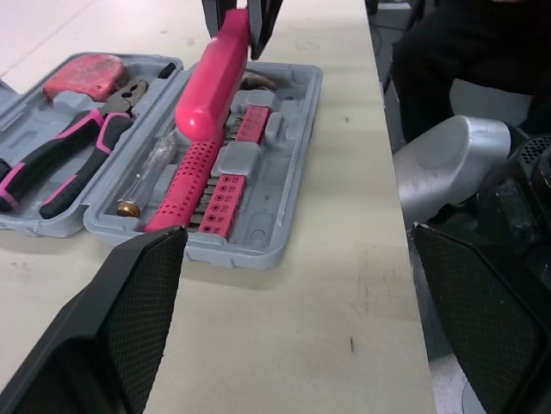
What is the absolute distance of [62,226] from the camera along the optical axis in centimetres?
19.5

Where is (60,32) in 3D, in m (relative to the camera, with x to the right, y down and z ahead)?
(-0.270, -0.220, 0.429)

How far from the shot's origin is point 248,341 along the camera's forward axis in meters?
0.16

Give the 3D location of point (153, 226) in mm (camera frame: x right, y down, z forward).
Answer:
(-65, 10, 185)

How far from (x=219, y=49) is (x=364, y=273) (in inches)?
5.45

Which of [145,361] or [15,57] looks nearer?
[145,361]

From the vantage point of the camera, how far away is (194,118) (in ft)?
0.50

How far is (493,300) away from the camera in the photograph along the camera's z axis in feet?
0.22

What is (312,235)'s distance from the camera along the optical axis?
0.20 m

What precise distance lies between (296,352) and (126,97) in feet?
0.78

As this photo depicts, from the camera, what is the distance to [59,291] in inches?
7.47

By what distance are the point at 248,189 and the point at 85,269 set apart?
0.348ft

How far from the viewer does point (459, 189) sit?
0.34 metres

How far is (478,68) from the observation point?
0.87m

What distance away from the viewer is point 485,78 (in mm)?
861

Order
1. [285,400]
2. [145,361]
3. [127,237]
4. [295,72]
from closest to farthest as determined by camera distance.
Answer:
[145,361]
[285,400]
[127,237]
[295,72]

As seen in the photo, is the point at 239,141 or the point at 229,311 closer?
the point at 229,311

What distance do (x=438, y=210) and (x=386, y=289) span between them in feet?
0.80

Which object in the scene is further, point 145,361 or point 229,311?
point 229,311

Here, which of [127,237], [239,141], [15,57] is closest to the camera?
[127,237]

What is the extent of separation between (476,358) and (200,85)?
0.479ft

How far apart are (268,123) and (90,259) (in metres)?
0.14

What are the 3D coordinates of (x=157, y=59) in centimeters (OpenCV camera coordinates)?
(-10.6, -13.2, 30.7)
